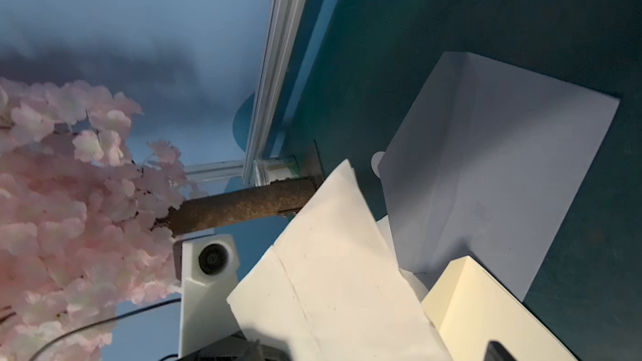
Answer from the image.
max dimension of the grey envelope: 20.8cm
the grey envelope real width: 14.2cm
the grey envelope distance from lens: 22.7cm
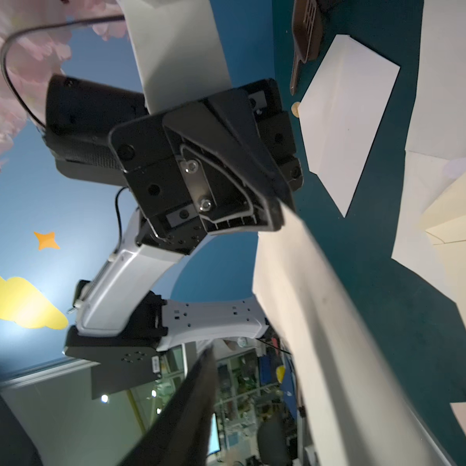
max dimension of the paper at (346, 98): 20.7cm
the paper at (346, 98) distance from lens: 36.9cm
